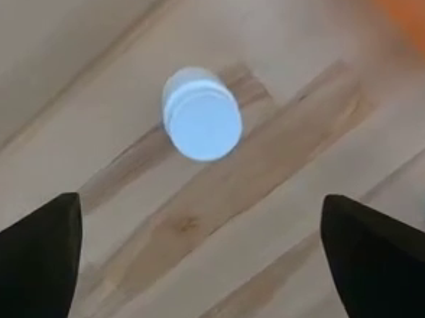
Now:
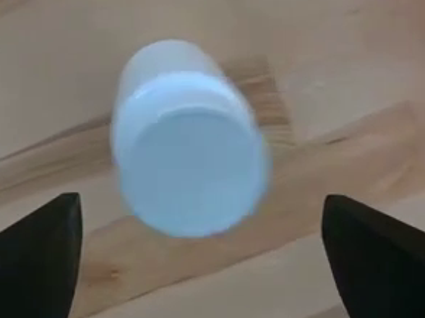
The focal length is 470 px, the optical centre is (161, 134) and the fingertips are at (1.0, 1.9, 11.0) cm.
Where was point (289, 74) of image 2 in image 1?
[258, 66]
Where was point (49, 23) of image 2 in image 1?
[117, 80]
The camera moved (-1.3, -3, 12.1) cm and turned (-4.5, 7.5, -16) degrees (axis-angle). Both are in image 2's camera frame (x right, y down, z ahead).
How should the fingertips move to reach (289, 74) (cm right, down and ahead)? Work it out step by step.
Match in image 1: (258, 66)
Lens distortion: small
Without the rotation = (258, 66) rotated by (4.5, -7.5, 16) degrees = (217, 51)
Shift in x = 217 - 289 = -72 px
Pixels from centre = 217 - 161 = 56 px
Depth = (focal length · move right - pixels from centre · move ahead) / shift = (470 · (-1.3) - 56 · 12.1) / (-72) = (-611 - 677.6) / (-72) = -1288.6 / (-72) = 17.9 cm
Right of the camera = (x - centre x) · depth / focal length = (289 - 161) · 17.9 / 470 = 4.9 cm
Down from the camera = (y - centre y) · depth / focal length = (74 - 134) · 17.9 / 470 = -2.3 cm
Offset = (right, down, depth) - fingertips = (4.9, -2.3, 17.9) - (1.0, 1.9, 11.0) = (3.9, -4.2, 6.9) cm
Would the fingertips close on that exact spot? no
